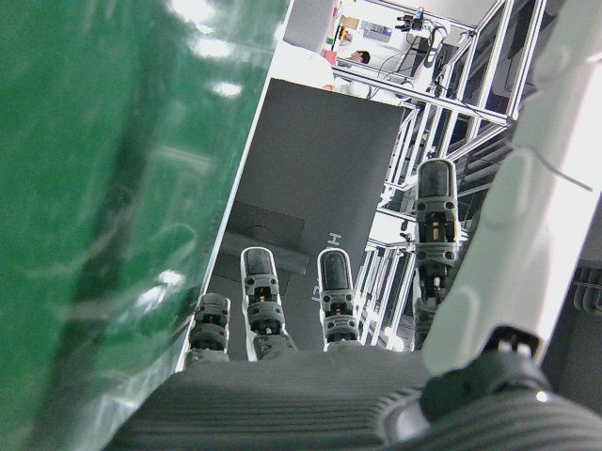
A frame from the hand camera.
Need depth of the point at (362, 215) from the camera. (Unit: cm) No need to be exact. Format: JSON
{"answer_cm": 67}
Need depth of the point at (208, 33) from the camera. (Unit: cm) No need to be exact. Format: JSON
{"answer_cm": 11}
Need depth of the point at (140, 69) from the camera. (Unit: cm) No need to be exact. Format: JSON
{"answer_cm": 8}
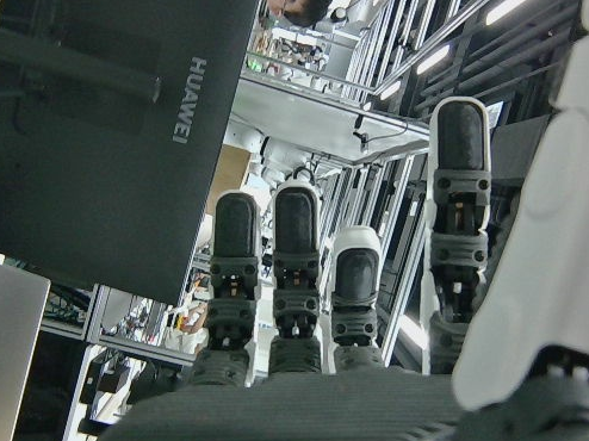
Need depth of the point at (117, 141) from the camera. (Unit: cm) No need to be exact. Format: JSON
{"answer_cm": 72}
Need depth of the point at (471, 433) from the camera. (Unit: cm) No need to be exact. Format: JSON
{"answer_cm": 8}
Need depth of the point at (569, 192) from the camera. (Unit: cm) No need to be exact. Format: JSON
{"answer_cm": 8}
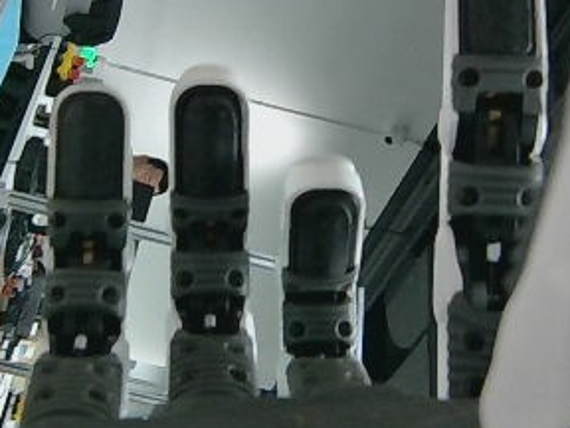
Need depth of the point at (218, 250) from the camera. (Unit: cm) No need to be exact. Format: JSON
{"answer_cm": 19}
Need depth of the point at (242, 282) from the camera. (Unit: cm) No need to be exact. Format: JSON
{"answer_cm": 19}
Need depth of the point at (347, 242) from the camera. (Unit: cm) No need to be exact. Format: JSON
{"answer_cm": 20}
